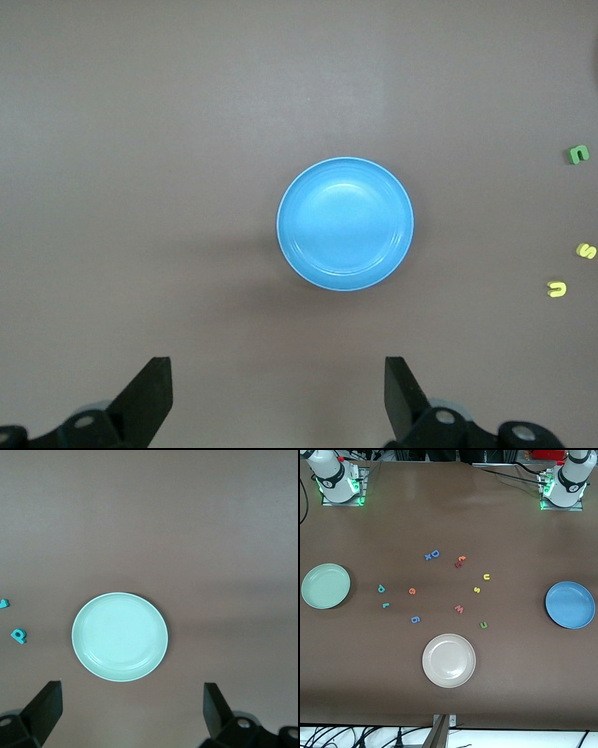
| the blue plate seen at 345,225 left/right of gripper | right |
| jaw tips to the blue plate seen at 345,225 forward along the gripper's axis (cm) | 38.1 |
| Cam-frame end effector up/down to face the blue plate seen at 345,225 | up |
